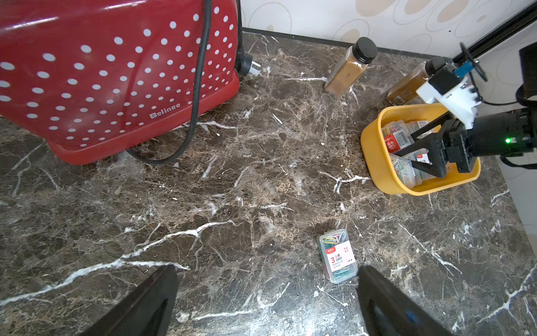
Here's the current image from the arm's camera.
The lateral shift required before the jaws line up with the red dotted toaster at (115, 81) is 14.6 centimeters left.
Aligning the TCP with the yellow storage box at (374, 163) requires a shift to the right.
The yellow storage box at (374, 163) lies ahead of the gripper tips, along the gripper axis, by 26.9 centimeters.
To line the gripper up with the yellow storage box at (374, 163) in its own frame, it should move 21.2 centimeters right and 7.0 centimeters down.
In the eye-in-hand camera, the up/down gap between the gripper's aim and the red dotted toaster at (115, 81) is 7.6 centimeters up.
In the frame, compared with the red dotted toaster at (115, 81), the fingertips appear lower.
